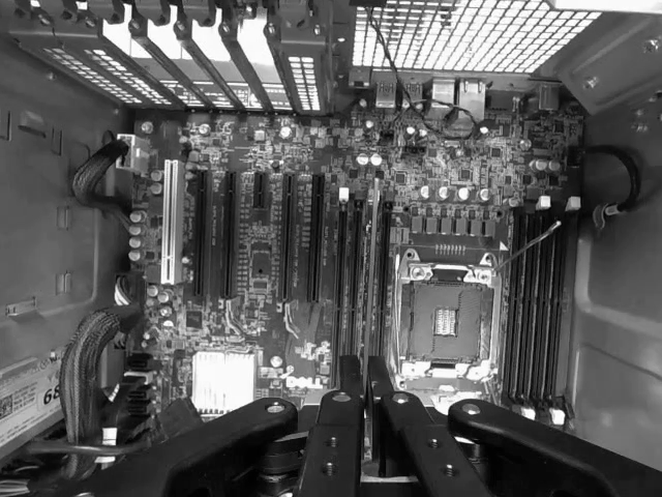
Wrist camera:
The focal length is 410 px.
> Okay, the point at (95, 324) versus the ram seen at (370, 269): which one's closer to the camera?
The point at (95, 324)
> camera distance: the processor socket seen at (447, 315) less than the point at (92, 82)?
No
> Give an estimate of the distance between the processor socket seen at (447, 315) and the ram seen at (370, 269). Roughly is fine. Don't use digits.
Six centimetres
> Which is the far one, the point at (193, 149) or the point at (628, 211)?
The point at (193, 149)
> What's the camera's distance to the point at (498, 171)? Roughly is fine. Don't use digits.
Twenty-nine centimetres
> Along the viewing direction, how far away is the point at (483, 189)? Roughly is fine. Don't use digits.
Twenty-eight centimetres
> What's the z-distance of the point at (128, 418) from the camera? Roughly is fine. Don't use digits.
Twenty-nine centimetres
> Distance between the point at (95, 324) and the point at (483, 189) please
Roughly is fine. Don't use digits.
Twenty-six centimetres
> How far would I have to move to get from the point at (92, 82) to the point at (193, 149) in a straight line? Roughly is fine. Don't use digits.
Seven centimetres
